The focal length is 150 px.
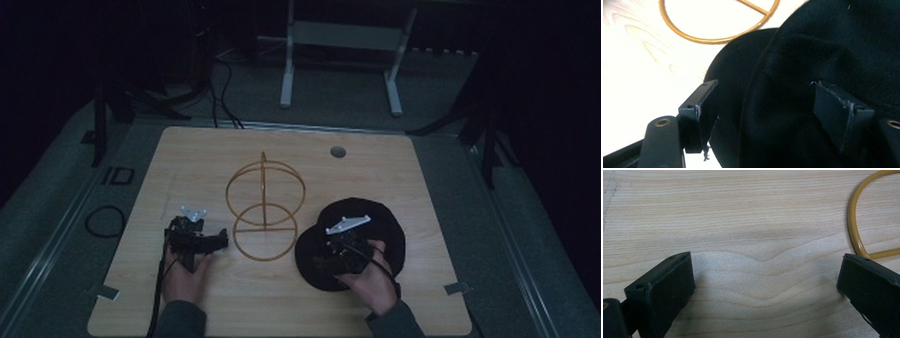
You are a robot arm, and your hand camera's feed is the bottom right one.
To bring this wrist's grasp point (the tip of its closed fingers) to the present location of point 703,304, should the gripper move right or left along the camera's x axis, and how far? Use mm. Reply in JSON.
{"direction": "left", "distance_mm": 47}

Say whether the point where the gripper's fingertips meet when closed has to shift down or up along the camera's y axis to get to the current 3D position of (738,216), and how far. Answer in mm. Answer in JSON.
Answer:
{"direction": "up", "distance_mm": 43}

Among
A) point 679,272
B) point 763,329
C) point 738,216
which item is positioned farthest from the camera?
point 738,216

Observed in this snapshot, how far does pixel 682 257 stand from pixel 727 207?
0.260 ft

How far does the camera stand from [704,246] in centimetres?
13.1

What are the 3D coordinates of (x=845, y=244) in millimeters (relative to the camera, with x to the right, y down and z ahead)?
(88, -9, 141)

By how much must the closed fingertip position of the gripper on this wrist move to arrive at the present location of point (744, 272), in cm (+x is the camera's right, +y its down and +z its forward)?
(-1.6, 0.8, 1.3)

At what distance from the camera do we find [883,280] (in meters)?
0.071

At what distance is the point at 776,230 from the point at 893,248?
11.0cm

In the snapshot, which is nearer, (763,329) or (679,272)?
(679,272)

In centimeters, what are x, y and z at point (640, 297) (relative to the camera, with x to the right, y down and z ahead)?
(-4.4, 1.7, 5.9)

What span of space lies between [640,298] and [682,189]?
125 millimetres

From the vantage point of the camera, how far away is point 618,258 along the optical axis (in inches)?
4.82

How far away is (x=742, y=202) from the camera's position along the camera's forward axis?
0.148 meters

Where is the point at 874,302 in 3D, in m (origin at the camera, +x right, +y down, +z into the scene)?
(0.063, 0.025, 0.077)

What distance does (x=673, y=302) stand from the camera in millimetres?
75

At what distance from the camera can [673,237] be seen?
13.2cm

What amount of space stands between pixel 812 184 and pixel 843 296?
117 mm

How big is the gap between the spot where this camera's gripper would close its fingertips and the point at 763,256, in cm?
1.9

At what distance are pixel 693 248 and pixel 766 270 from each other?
0.065 metres

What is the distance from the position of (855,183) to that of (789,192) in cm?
7.8

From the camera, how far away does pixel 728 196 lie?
0.150 m

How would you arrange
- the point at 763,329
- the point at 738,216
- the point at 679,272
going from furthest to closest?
the point at 738,216 > the point at 763,329 > the point at 679,272

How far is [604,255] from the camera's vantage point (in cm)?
12.3

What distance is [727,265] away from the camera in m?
0.127

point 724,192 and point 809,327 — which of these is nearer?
point 809,327

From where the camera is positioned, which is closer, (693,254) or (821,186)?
(693,254)
